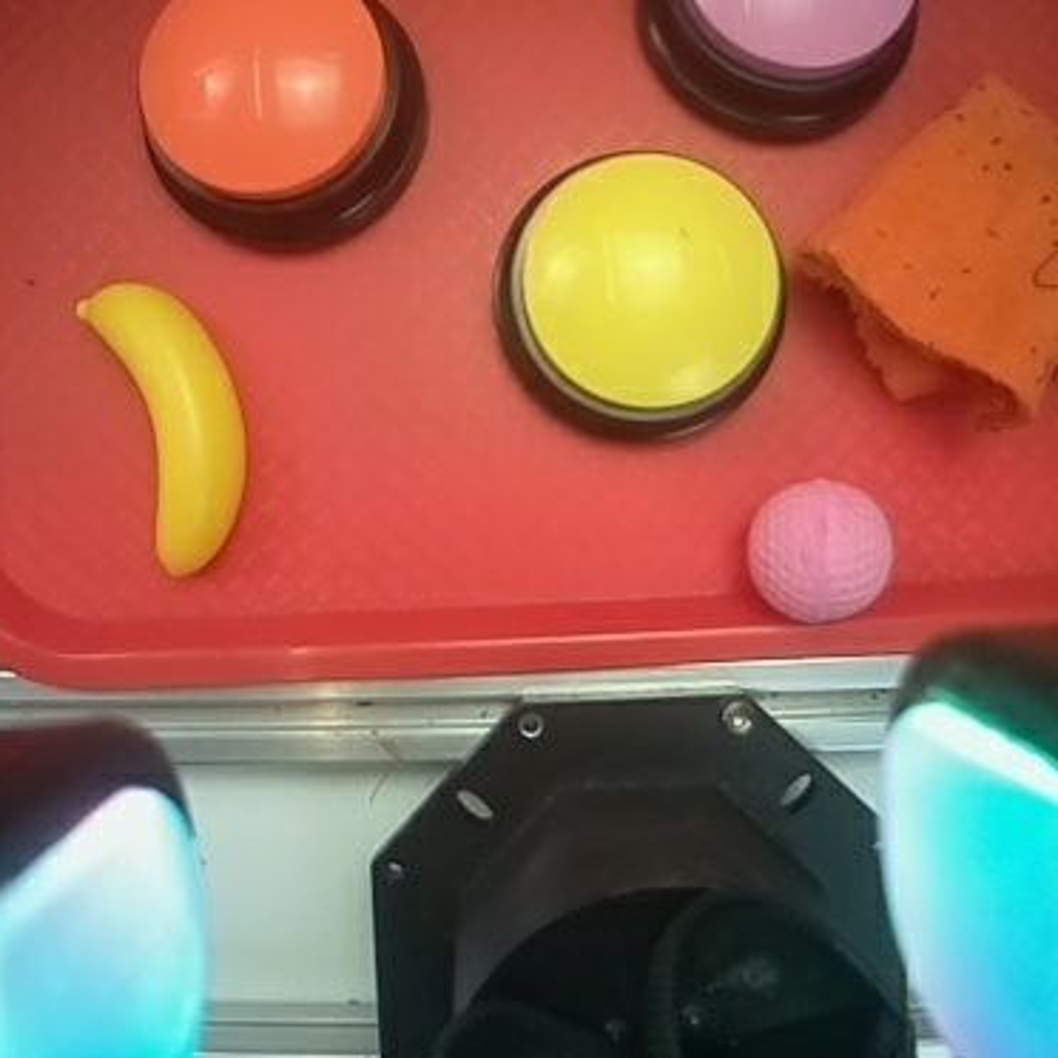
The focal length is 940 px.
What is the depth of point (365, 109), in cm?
25.7
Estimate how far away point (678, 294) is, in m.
0.26
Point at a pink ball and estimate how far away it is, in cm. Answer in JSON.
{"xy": [820, 550], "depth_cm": 26.4}
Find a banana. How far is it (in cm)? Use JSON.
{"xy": [183, 425], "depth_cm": 26.3}
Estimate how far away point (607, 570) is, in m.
0.28
